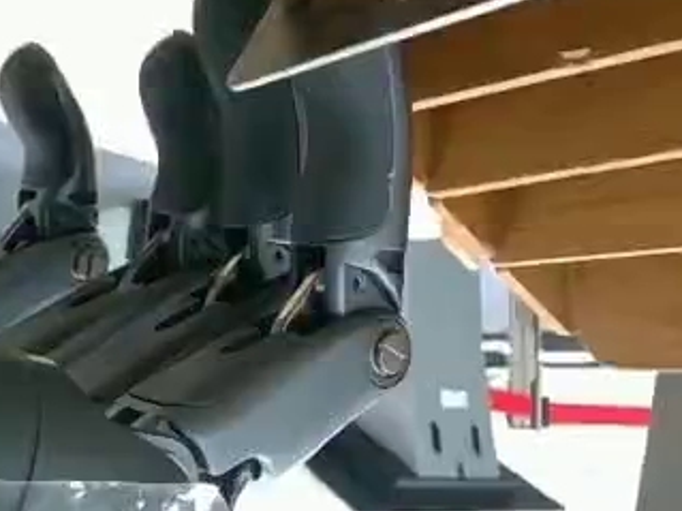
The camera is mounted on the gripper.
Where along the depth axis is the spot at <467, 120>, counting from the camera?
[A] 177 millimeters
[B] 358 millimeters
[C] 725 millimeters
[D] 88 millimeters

[A] 177 millimeters

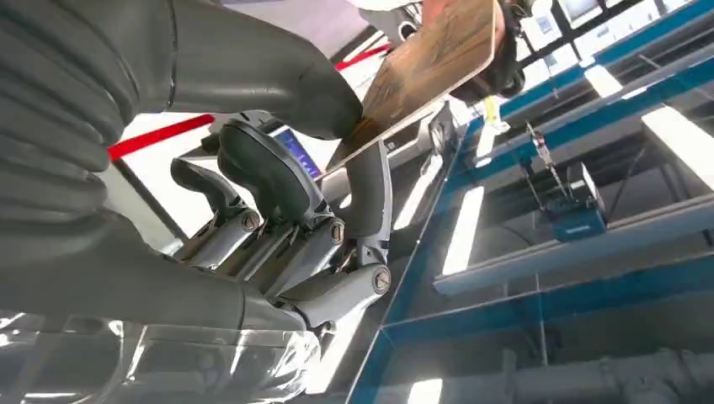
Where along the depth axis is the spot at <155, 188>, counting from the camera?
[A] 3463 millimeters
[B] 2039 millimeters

[A] 3463 millimeters

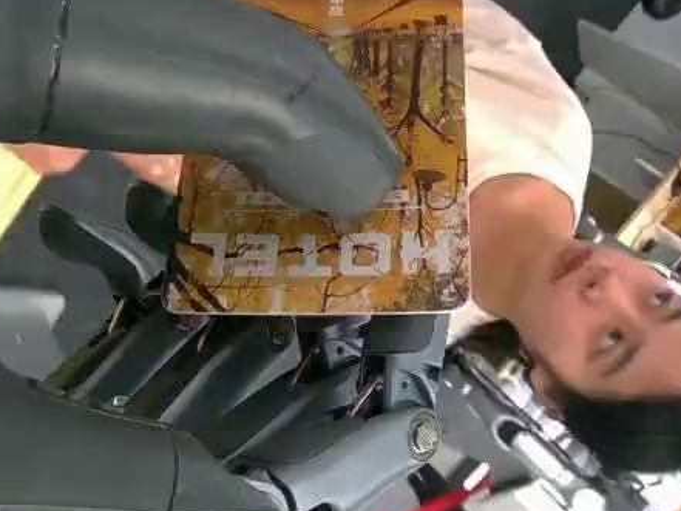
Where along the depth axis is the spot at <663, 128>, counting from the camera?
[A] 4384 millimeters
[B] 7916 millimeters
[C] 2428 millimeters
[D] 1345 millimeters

[C] 2428 millimeters

